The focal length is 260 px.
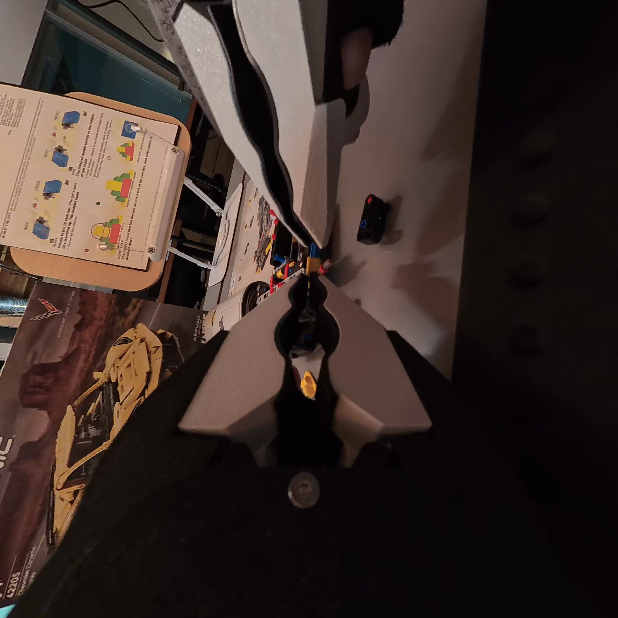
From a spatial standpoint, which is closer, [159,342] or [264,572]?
[264,572]

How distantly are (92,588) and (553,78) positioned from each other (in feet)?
0.575

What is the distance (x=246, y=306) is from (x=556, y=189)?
25.2 cm

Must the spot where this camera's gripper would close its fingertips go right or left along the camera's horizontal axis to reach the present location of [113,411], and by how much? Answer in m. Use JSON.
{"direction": "left", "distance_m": 0.287}

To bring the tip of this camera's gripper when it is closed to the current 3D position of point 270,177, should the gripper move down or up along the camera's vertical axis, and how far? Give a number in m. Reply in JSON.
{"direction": "up", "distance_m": 0.047}

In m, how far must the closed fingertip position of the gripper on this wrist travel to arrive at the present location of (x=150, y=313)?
0.392

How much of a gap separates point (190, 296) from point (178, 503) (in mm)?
2144

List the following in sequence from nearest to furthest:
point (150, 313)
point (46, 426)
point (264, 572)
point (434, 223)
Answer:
1. point (264, 572)
2. point (434, 223)
3. point (46, 426)
4. point (150, 313)

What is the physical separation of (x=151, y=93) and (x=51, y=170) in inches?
181.45

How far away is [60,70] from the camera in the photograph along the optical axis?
3.168m

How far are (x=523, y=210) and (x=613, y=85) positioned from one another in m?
0.037

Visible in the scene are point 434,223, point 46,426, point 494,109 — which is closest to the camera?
point 494,109

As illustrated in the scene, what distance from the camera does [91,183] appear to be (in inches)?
18.17

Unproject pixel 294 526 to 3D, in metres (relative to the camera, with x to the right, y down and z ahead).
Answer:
(-0.003, 0.038, 0.045)

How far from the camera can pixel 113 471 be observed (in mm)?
56

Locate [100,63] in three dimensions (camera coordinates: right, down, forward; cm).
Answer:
(-269.6, -318.4, 335.9)

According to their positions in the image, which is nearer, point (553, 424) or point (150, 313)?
point (553, 424)

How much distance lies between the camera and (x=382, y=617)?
0.120 ft

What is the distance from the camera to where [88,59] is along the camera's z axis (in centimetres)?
329.3

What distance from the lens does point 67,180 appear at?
45.6cm

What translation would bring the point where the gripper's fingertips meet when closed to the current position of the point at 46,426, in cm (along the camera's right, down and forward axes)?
(-34.6, 17.0, 18.9)

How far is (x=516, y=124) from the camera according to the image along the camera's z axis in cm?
9.6

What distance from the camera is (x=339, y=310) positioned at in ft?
0.349

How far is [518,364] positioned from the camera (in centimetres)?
8.2

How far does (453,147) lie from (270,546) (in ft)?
0.593

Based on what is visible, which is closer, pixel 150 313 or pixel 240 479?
pixel 240 479

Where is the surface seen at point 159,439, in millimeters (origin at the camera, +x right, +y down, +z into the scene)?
(-35, 31, 62)
